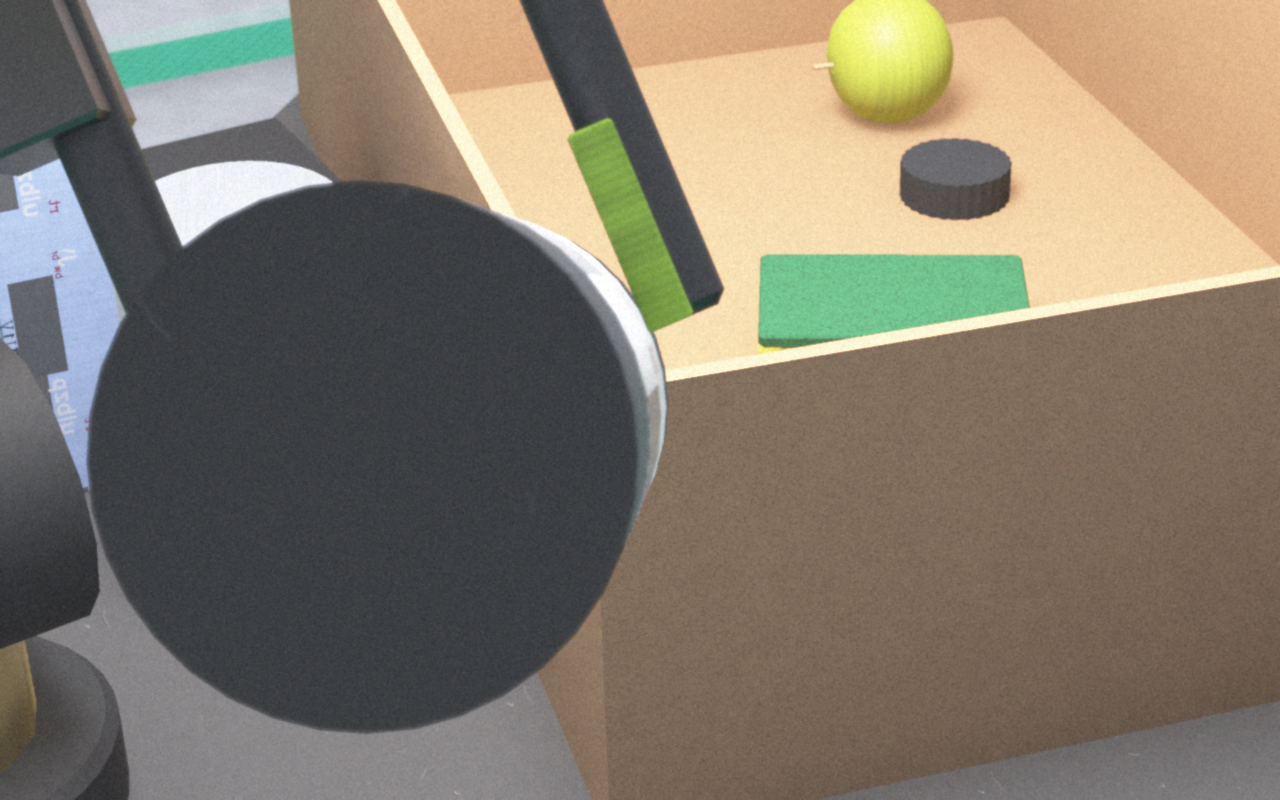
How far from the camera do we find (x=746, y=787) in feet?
2.68

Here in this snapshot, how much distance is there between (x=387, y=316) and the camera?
27.0cm

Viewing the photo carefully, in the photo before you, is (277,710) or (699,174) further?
(699,174)

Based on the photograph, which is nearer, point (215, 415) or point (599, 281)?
point (215, 415)

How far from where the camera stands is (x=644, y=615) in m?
0.77

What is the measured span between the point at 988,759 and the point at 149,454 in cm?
60.6

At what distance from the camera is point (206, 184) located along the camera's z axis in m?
0.91

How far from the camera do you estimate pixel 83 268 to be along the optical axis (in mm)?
955

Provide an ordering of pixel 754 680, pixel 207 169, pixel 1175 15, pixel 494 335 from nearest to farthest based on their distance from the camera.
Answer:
pixel 494 335 → pixel 754 680 → pixel 207 169 → pixel 1175 15

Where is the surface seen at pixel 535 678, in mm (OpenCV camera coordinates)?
(-37, 99, 890)

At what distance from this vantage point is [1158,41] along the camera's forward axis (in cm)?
121.4

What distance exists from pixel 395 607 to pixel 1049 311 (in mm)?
514

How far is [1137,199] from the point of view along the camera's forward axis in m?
1.19

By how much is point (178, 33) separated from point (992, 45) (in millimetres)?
1266

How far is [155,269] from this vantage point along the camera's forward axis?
0.38 m

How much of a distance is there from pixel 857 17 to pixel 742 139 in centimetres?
8.4

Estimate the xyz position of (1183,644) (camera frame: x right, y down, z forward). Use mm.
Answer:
(183, 82, 842)
